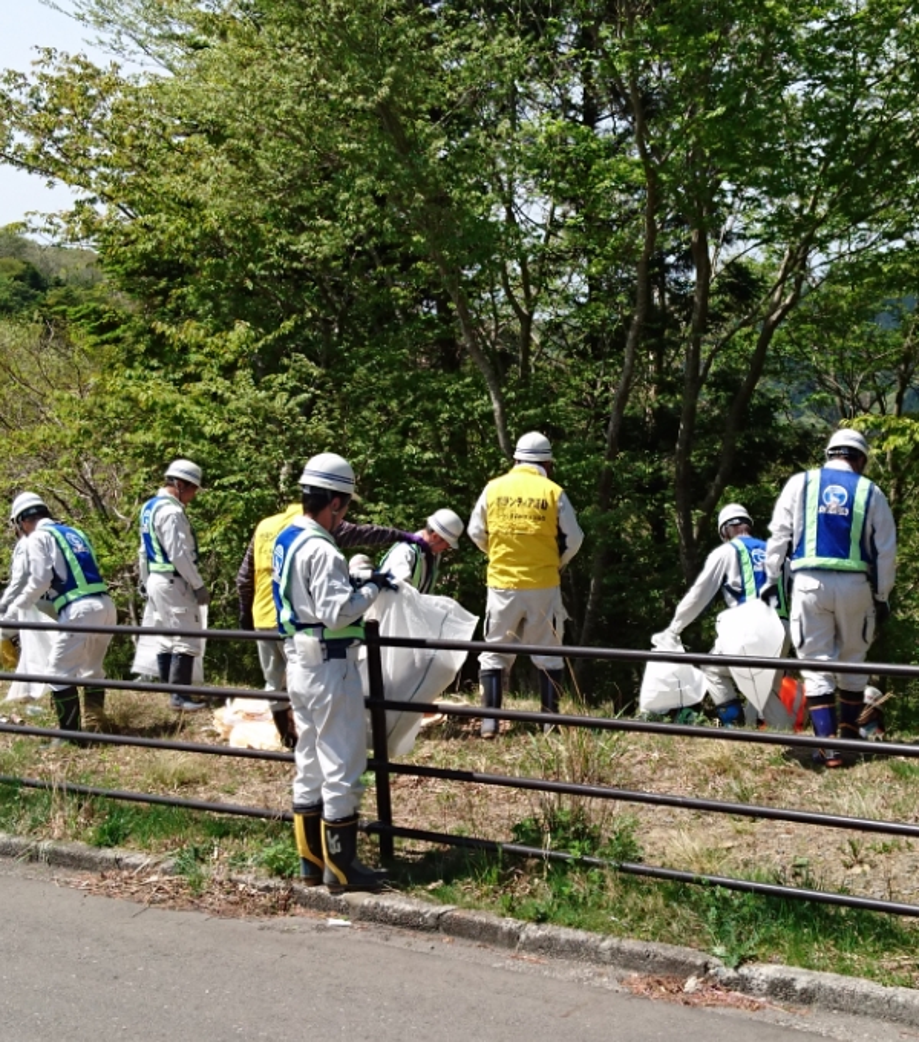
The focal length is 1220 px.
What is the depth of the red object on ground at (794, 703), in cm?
868.0
